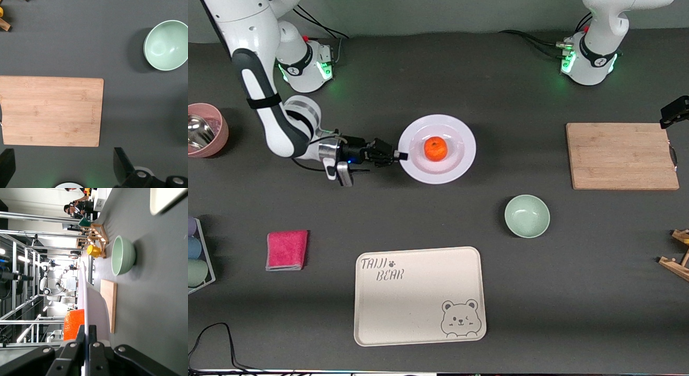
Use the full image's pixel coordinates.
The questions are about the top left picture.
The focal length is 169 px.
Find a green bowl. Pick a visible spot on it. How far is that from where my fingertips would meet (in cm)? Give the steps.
Where the fingertips would meet: pixel (64, 158), depth ≈ 16.4 cm
Green bowl: pixel (168, 46), depth ≈ 50.3 cm
Ahead = object depth - fingertip depth = 50.3 - 16.4 = 33.9 cm
Right of the fingertips ≈ 29.1 cm
Down from the fingertips ≈ -21.0 cm
Straight-line distance = sqrt(ahead^2 + right^2 + down^2) = sqrt(33.9^2 + 29.1^2 + (-21.0)^2) = 49.4 cm
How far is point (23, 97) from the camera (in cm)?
53.7
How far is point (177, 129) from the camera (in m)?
0.59
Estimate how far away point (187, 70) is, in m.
0.53
